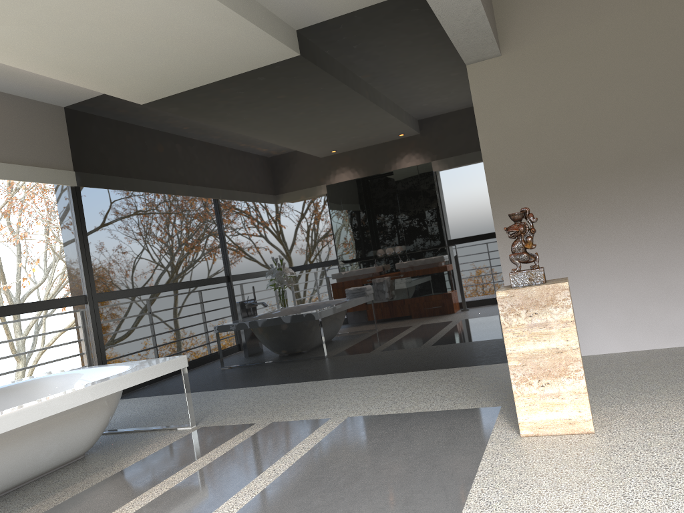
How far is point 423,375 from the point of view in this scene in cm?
462

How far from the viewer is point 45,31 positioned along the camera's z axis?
3.90m

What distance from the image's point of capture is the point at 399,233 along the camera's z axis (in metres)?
4.81

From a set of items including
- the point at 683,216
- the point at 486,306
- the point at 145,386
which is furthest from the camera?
the point at 145,386

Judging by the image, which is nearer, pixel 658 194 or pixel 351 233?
pixel 658 194

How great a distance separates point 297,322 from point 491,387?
191cm

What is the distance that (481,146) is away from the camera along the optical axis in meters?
4.56

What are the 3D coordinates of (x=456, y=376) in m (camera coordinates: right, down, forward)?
(0.85, 0.93, 4.37)

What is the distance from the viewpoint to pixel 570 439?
2657 millimetres

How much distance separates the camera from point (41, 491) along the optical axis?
3215 millimetres

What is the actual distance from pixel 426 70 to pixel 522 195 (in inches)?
49.0

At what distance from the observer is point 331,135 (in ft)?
16.4

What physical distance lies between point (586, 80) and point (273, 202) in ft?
8.76

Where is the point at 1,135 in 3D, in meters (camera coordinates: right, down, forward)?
(-3.03, -1.02, 5.27)

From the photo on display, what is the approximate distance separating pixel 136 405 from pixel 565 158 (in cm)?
422

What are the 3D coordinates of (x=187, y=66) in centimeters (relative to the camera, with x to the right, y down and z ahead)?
(-128, -153, 491)

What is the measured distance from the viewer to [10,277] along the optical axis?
6825mm

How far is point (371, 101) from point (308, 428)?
2.66m

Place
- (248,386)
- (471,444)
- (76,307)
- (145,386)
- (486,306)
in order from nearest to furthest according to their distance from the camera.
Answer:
(471,444) < (486,306) < (248,386) < (145,386) < (76,307)

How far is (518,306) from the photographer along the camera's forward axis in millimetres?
2784

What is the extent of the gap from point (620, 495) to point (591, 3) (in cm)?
353

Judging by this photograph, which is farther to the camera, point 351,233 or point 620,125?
point 351,233

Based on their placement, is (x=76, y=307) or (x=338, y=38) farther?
(x=76, y=307)
